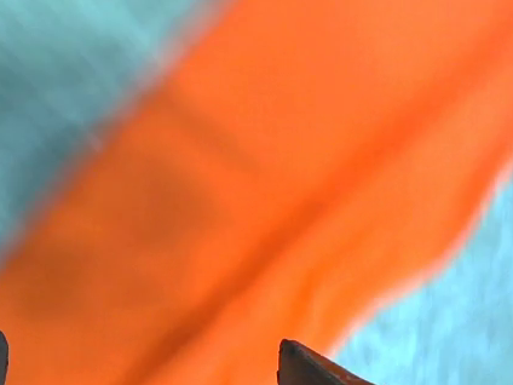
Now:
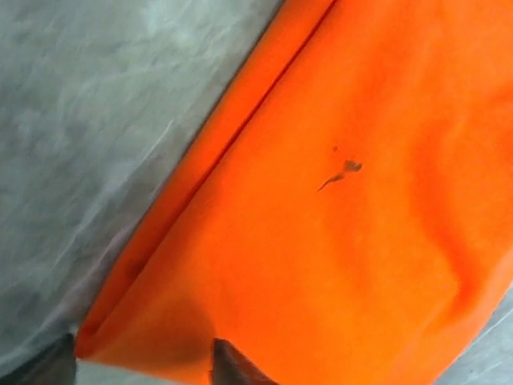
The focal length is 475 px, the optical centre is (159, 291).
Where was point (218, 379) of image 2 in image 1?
on the gripper
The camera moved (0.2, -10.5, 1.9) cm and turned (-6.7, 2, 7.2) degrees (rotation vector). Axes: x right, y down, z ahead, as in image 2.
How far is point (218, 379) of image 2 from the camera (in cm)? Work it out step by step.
Match in image 1: it moves with the camera, so can't triangulate
Estimated depth ≈ 12.4 cm
